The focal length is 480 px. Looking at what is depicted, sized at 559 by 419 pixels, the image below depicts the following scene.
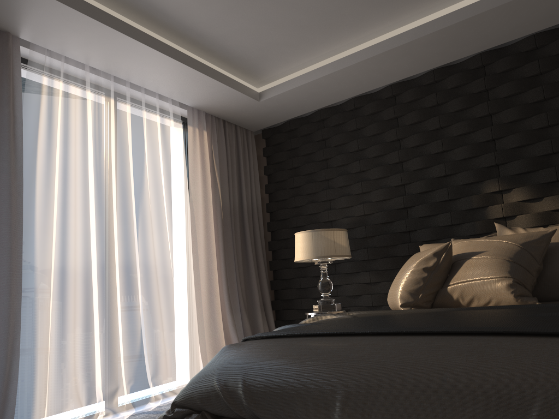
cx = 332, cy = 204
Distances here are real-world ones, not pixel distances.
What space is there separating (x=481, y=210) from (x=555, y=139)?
0.72 metres

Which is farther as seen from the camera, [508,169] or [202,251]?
[202,251]

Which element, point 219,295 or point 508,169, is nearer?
point 508,169

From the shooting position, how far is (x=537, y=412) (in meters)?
1.27

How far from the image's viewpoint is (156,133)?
398 cm

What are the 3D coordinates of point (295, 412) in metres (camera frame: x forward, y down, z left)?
(1.75, 0.76, 0.13)

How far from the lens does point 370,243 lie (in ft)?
13.9

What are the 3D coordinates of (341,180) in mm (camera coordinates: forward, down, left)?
(4432, -220, -85)

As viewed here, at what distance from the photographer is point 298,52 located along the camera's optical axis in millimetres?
3889

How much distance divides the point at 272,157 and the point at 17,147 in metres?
2.46

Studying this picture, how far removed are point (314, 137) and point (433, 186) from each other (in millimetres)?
1379

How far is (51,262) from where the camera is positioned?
3.02 metres

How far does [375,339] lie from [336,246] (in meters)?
1.91

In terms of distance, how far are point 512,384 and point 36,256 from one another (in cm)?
286

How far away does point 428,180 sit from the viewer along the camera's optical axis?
3.91m

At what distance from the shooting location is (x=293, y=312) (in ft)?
15.3

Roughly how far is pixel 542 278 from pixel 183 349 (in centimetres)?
283

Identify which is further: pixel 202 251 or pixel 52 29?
pixel 202 251

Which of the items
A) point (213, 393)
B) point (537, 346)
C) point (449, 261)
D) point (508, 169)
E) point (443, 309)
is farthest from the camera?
point (508, 169)

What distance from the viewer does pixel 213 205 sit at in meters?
4.43

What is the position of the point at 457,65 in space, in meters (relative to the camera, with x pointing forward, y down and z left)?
(3.88, -1.13, -1.01)

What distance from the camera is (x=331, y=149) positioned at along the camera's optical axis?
456 centimetres

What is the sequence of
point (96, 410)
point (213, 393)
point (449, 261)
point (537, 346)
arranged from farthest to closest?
point (96, 410) → point (449, 261) → point (213, 393) → point (537, 346)
